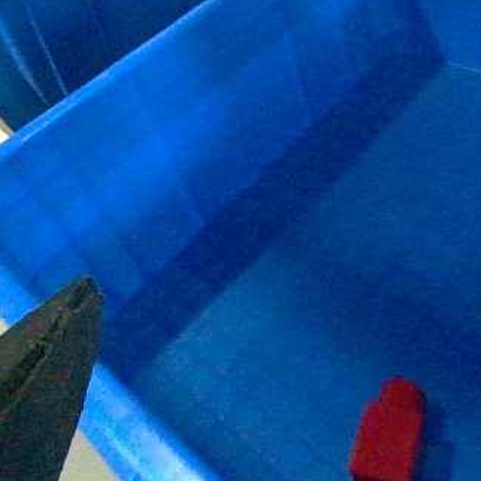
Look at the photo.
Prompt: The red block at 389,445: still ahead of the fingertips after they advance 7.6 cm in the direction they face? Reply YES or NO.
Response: YES

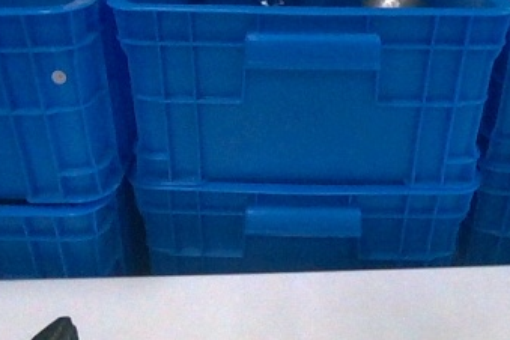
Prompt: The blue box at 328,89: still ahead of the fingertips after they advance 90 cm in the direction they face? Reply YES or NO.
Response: NO

